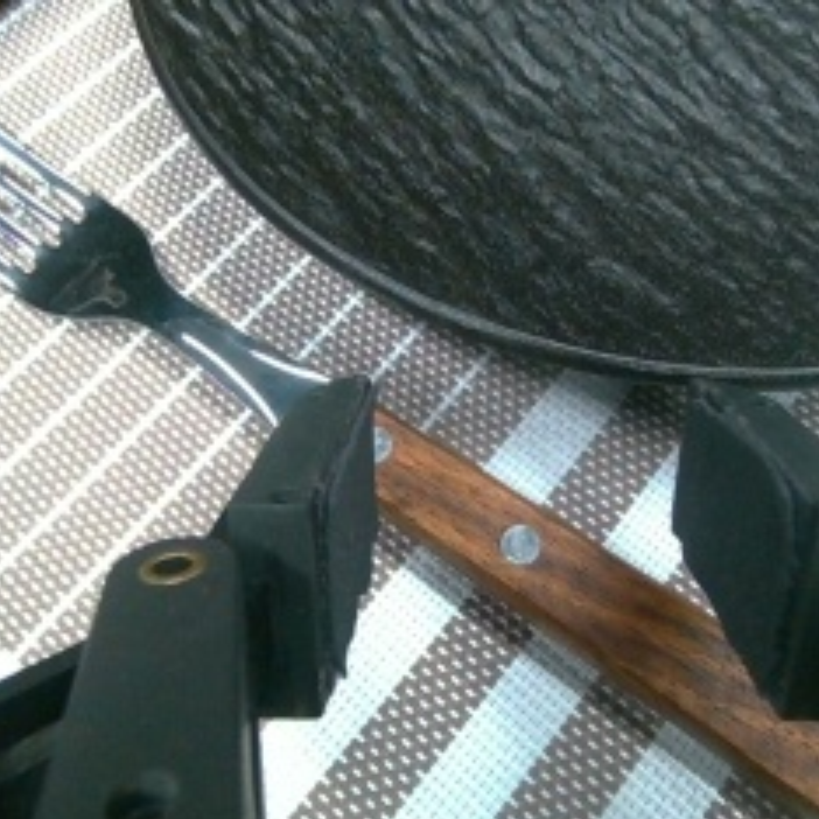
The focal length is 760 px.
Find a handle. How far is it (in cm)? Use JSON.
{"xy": [652, 638], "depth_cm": 10.7}
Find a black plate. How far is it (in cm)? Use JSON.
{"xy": [782, 194], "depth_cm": 12.9}
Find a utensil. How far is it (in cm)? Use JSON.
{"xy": [40, 232], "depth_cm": 14.3}
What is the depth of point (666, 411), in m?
0.13
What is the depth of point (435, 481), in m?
0.11
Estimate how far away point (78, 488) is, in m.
0.13
